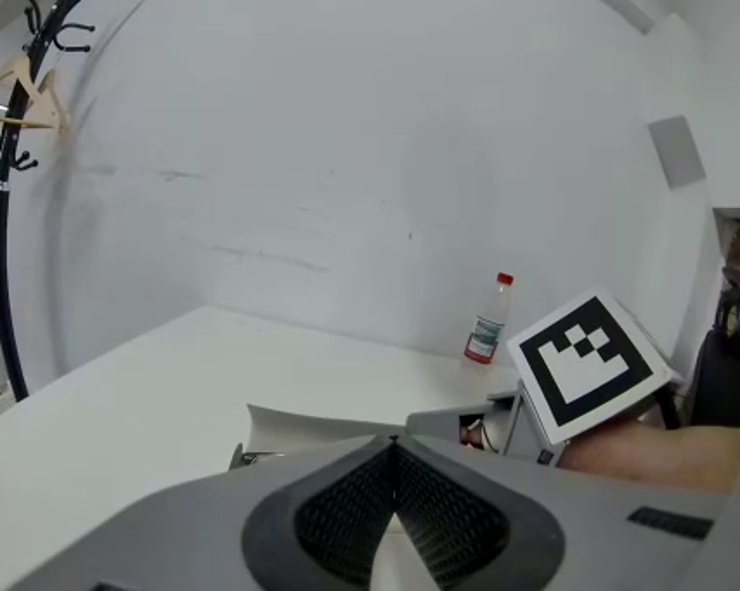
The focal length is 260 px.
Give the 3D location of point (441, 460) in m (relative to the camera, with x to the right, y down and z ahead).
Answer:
(0.024, 0.057, 0.079)

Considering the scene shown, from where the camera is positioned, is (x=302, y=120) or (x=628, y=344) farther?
(x=302, y=120)

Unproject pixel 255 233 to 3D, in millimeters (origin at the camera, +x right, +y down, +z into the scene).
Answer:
(-265, -144, 577)

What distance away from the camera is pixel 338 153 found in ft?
1.798

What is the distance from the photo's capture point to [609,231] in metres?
0.579

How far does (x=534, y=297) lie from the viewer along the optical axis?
0.610 meters

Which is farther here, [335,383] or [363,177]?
[363,177]

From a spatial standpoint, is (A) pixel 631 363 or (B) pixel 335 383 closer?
(A) pixel 631 363

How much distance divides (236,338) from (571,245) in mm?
837

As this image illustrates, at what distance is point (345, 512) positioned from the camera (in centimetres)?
6.7

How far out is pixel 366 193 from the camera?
565 millimetres

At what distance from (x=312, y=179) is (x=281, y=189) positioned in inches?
2.94

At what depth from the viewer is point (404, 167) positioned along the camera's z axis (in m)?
0.555

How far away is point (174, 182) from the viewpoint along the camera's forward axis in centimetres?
55.1

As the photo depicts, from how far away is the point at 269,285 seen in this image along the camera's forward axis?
59.8cm

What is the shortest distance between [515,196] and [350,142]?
0.415 metres

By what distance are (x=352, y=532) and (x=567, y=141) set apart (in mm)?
872

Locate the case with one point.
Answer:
[331,427]
